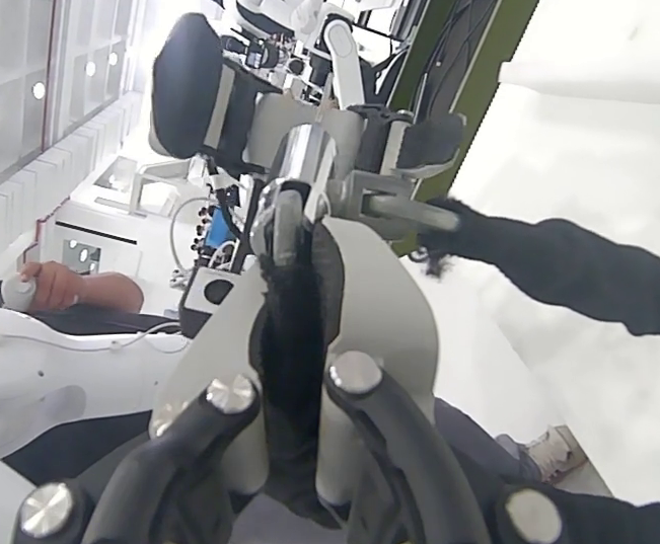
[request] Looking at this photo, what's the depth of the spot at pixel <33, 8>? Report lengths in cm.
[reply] 547.6 cm.
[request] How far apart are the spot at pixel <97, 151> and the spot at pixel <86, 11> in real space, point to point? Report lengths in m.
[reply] 1.829 m.
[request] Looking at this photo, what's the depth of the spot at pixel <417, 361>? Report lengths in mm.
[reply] 95 mm.
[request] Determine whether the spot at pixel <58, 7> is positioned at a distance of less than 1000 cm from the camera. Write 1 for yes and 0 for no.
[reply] 1
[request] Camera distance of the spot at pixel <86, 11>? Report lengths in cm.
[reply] 607.5 cm.
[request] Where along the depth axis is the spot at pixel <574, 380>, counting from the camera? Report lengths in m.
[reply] 0.393 m.
